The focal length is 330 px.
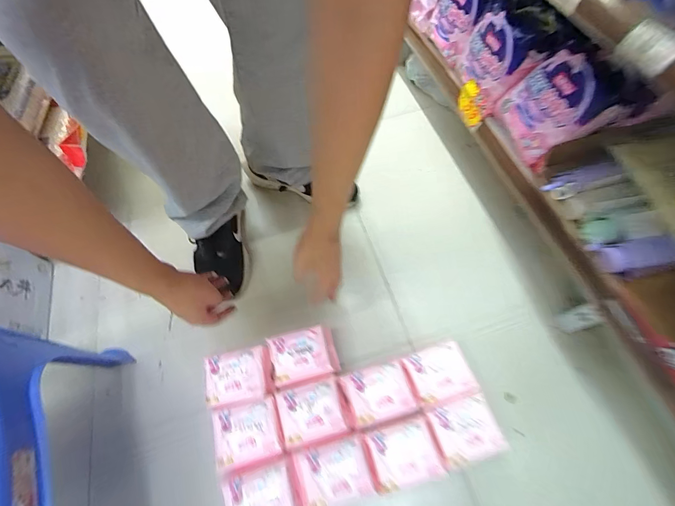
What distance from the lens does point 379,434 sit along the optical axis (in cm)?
50.1

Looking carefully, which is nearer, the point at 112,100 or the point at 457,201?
the point at 112,100

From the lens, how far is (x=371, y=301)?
27.19 inches

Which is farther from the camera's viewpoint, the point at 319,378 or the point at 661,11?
the point at 319,378

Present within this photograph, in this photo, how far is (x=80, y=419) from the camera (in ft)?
1.928

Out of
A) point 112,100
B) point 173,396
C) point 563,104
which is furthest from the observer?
point 173,396

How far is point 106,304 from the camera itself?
0.692 meters

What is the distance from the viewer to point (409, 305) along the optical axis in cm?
67.9

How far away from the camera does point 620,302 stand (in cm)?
49.2

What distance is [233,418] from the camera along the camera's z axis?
1.701 ft

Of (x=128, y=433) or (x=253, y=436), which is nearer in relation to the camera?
(x=253, y=436)

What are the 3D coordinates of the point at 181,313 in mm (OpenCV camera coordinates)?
(-208, 81, 434)

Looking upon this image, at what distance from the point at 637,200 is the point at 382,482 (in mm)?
591

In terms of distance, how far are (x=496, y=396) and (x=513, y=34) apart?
660mm

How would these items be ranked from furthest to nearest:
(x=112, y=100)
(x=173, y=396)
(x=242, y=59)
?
(x=173, y=396) > (x=242, y=59) > (x=112, y=100)

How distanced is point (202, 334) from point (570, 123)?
2.601ft

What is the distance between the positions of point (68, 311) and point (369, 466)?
666mm

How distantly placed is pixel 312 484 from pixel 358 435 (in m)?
0.093

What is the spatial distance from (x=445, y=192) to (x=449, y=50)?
0.322m

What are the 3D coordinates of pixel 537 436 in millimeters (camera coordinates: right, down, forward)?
(346, 319, 566)

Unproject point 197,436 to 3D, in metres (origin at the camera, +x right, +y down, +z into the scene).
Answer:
(-0.259, 0.339, 0.603)

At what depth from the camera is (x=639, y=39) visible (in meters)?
0.365

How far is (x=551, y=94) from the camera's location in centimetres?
56.2
